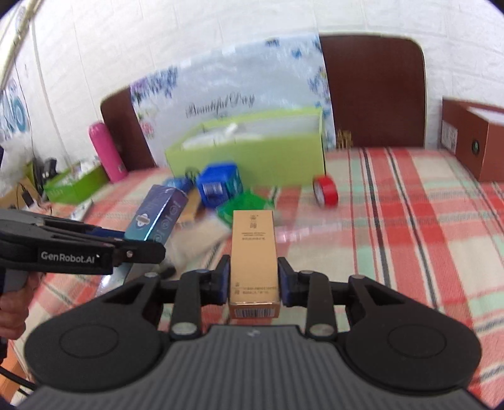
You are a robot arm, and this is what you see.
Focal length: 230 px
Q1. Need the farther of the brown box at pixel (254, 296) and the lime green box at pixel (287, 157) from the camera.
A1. lime green box

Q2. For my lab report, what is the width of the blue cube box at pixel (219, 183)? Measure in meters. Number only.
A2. 0.068

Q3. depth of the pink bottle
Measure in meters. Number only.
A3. 0.562

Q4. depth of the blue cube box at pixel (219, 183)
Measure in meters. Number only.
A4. 0.342

